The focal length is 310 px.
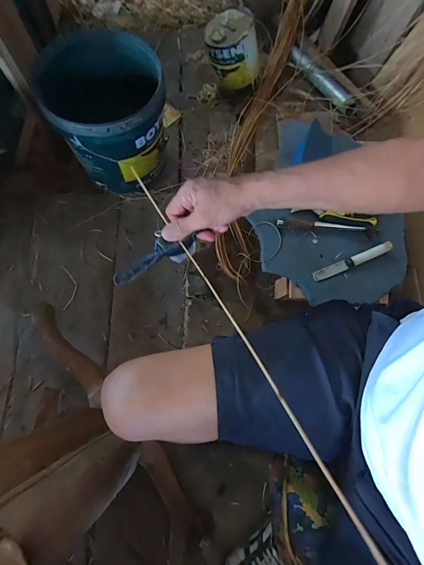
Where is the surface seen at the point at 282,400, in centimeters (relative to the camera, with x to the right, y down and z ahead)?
(8.1, 13.7, 36.2)

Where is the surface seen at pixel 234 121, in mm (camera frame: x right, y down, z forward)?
(76, -552, 1076)

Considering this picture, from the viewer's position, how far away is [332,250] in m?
0.738

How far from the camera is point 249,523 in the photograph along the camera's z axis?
75.6cm

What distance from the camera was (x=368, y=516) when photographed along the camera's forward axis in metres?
0.362

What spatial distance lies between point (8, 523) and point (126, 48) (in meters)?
0.955

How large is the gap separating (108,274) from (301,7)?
1227 mm

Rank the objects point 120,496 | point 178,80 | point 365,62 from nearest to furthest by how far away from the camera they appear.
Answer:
1. point 120,496
2. point 365,62
3. point 178,80

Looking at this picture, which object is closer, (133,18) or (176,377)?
(176,377)

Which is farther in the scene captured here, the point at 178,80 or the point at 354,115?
the point at 178,80

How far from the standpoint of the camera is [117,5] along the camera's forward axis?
4.736 feet

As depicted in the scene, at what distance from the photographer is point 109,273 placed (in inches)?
35.07

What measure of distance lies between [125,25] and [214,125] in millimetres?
769

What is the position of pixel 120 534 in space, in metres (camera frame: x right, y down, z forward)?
(-0.212, 0.588, 0.731)

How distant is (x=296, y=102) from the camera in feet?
3.571

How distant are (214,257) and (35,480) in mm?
650

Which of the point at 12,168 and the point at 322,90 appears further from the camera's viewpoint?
the point at 322,90

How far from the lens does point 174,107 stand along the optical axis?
111.7 centimetres

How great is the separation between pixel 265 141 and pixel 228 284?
1.639ft

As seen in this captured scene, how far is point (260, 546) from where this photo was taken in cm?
67.1

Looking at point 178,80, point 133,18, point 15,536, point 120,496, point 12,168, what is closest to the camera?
point 15,536

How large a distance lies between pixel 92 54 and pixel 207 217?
71.3 centimetres

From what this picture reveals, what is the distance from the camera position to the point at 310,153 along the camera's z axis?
28.31 inches
